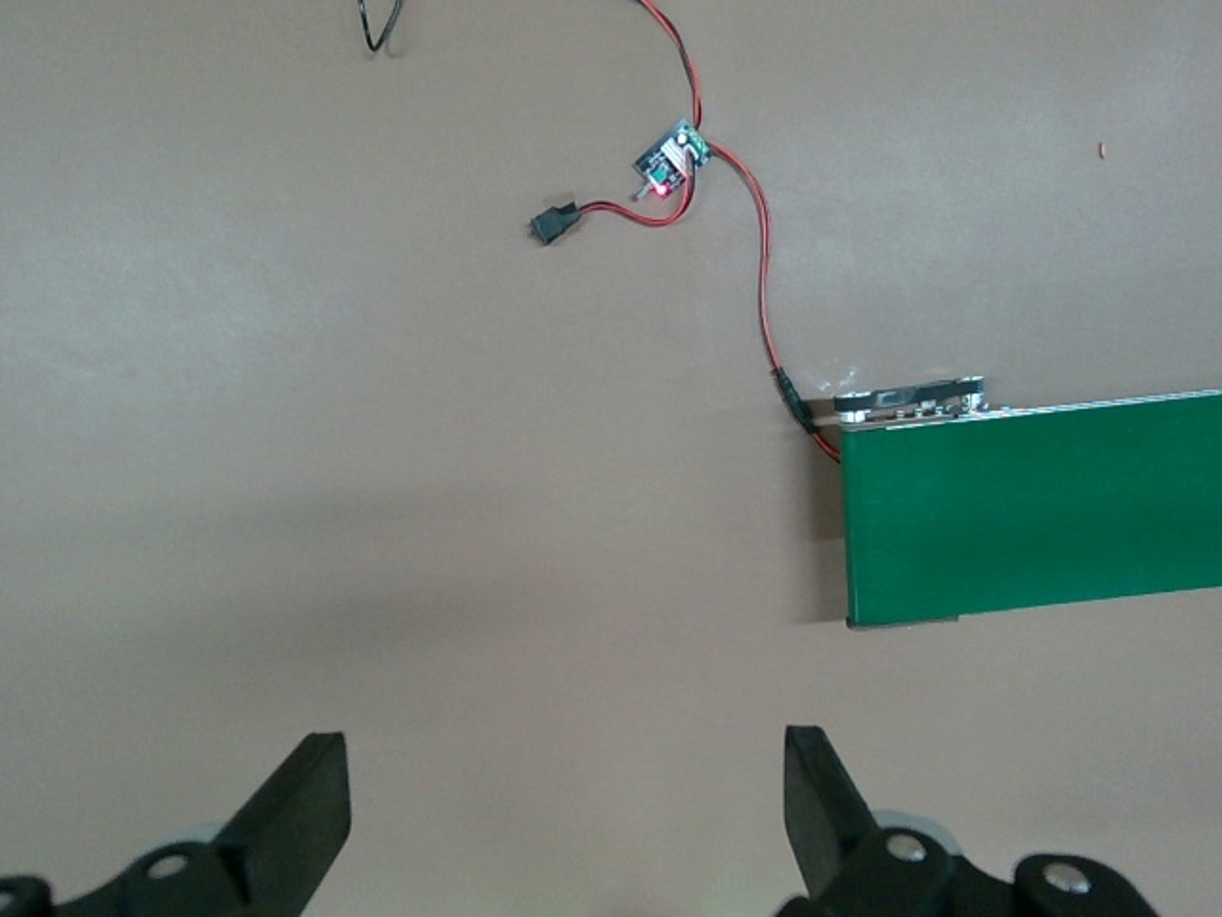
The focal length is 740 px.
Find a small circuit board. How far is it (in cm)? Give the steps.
Pixel: (680, 151)
Edge pixels: (639, 189), (700, 136)
Size in pixels = √((700 - 639)² + (189 - 136)²) = 81 px
Physical size ≈ 5.8 cm
Depth = focal length · physical size / size in pixels = 740 · 5.8 / 81 = 53.0 cm
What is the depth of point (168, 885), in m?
0.098
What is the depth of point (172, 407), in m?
0.588
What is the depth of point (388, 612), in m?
0.621
